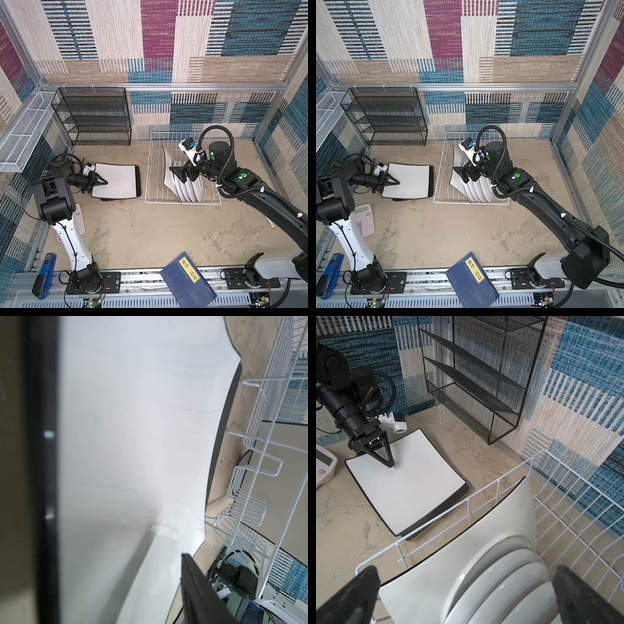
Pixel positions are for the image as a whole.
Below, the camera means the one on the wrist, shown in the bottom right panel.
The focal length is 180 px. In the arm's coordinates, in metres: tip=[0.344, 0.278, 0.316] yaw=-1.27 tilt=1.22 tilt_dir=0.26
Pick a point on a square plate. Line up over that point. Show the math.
Square plate: at (449, 567)
Going straight down, the gripper lands at: (454, 616)
Gap right in the picture ≈ -0.008 m
Gap up in the picture ≈ 0.035 m
Picture right, in the arm's axes = (cos(yaw), sin(yaw)) = (cos(-1.27), sin(-1.27)) = (0.296, -0.955)
Picture up, in the arm's axes = (-sin(yaw), cos(yaw)) = (0.955, 0.296)
Move = gap right · picture right + gap up · picture up = -0.008 · (0.296, -0.955) + 0.035 · (0.955, 0.296) = (0.031, 0.018) m
Target = tip + move = (0.344, 0.278) + (0.031, 0.018) = (0.375, 0.296) m
Length of the move = √(0.031² + 0.018²) = 0.036 m
Lined up before the move (within 0.02 m)? 0.036 ≥ 0.02, so no
